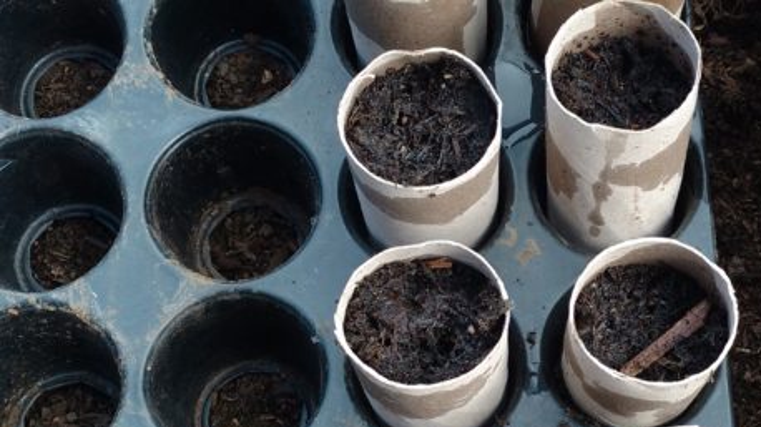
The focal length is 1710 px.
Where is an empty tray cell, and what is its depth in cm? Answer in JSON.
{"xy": [235, 377], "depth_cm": 50.6}
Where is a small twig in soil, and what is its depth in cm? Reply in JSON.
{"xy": [668, 339], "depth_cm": 42.9}
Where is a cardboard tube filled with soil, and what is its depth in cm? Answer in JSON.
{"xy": [427, 338], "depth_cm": 42.7}
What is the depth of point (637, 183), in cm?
44.1
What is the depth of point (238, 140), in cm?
49.2
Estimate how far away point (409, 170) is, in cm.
44.2
